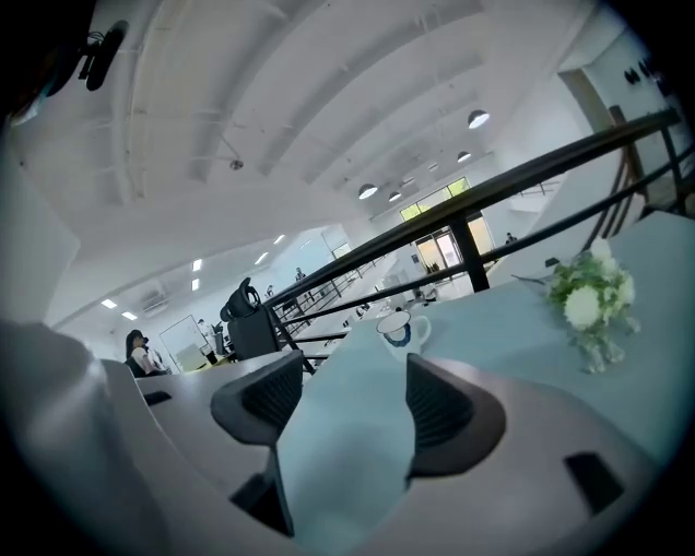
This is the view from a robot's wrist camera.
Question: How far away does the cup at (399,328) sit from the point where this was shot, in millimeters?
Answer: 301 millimeters

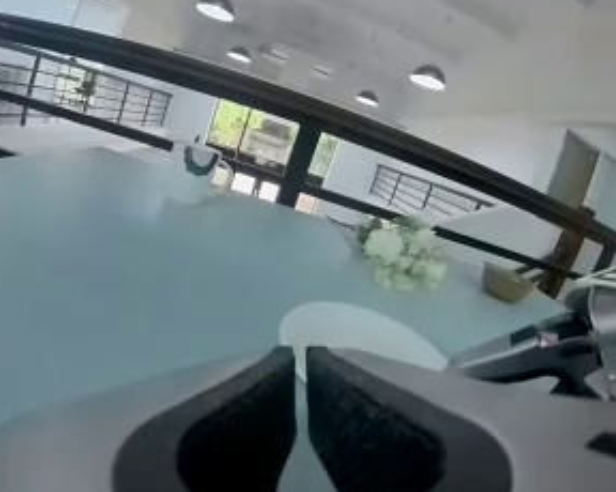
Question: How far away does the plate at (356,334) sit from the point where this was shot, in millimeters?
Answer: 302 millimeters

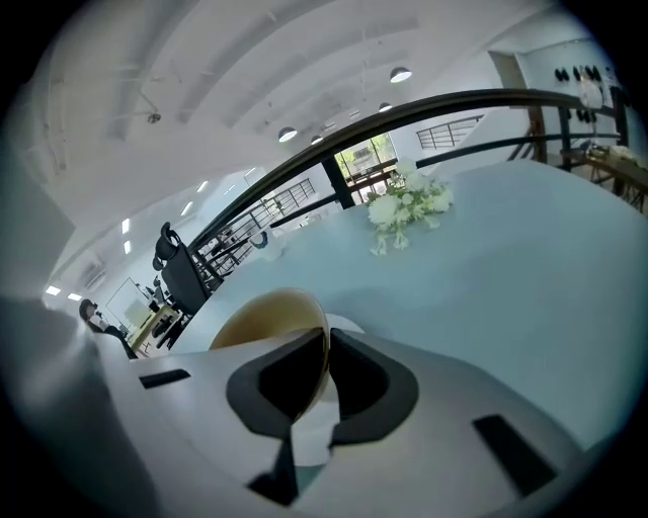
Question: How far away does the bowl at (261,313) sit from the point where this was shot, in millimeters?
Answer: 144 millimeters

